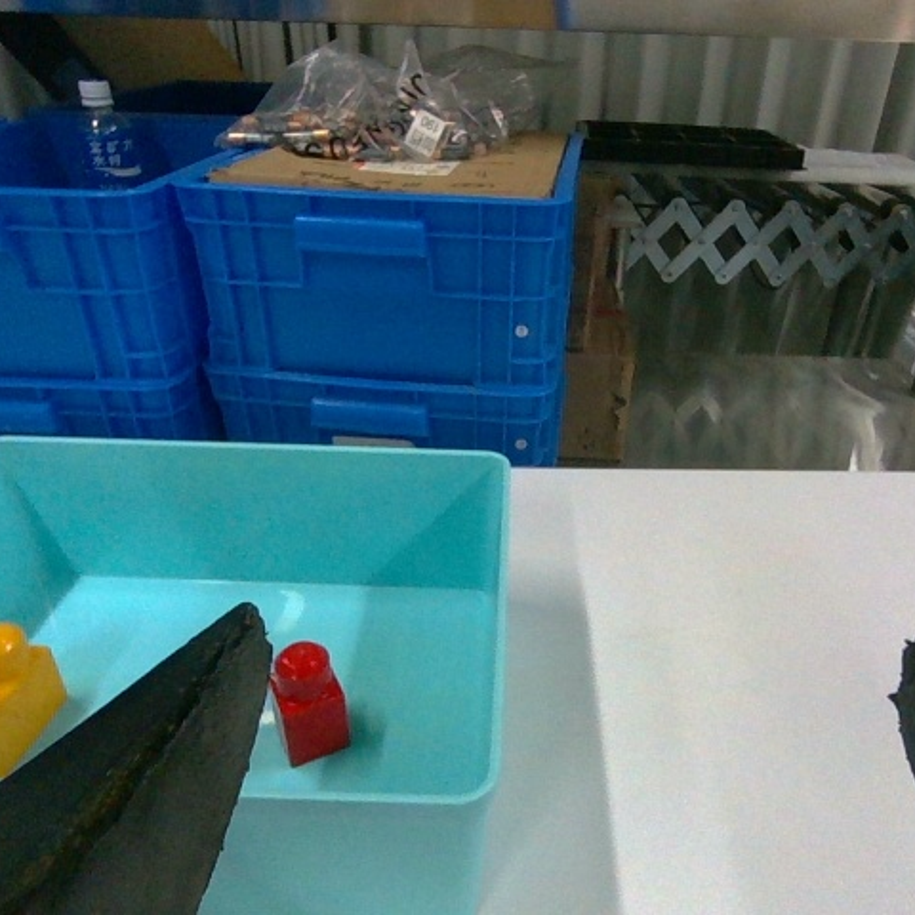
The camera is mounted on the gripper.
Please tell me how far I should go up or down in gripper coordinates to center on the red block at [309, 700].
down: 201 millimeters
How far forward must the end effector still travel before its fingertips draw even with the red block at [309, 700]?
180 millimeters
